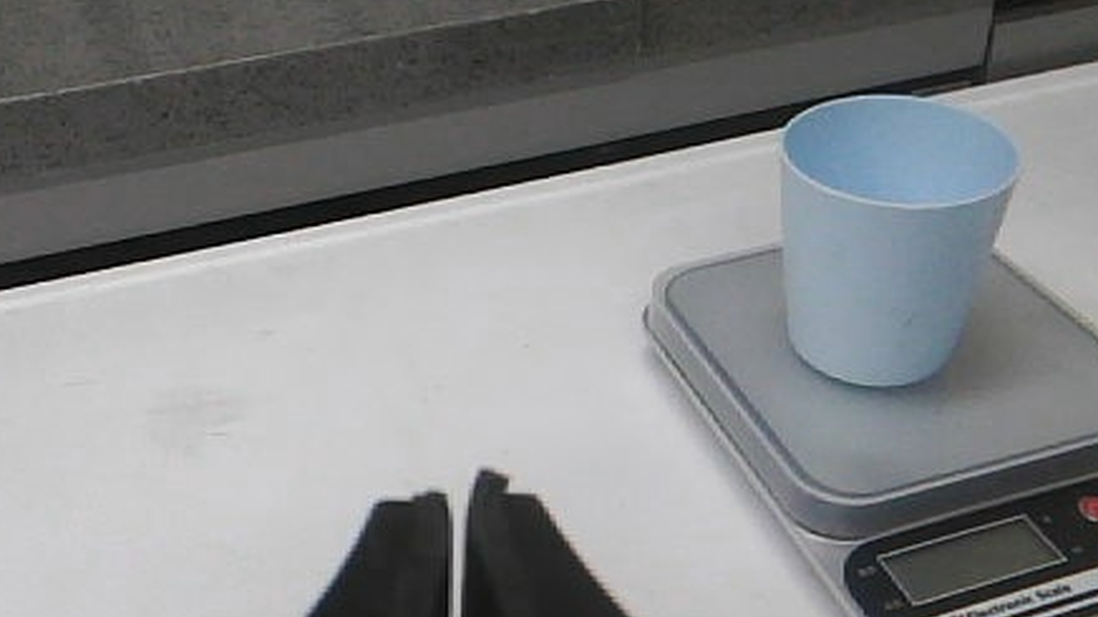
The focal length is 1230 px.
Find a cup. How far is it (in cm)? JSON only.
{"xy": [897, 182], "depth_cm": 44.2}
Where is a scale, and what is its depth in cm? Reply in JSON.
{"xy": [998, 509], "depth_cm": 40.8}
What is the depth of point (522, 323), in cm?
54.6
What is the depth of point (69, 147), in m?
0.565
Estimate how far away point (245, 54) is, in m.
0.572
